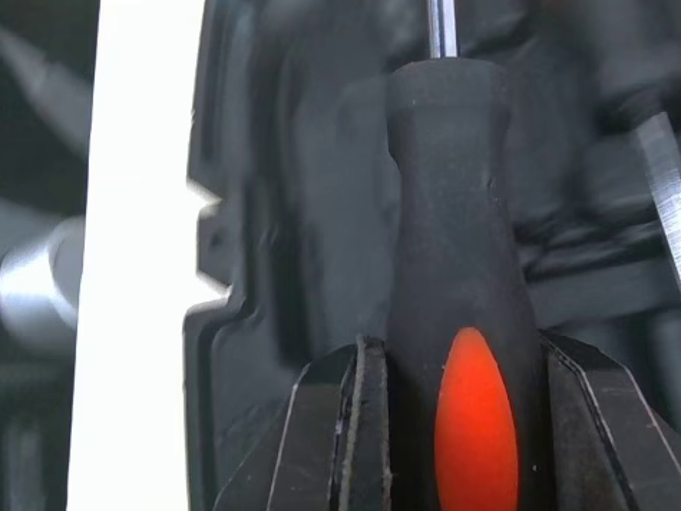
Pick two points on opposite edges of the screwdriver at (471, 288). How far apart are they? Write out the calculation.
Real span ≈ 2.0 cm
Edges: (394, 291), (526, 287)
Apparent span = √((526 - 394)² + (291 - 287)²) = 132 px
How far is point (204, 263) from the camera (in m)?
0.141
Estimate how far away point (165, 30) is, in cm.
21.4
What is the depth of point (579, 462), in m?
0.069
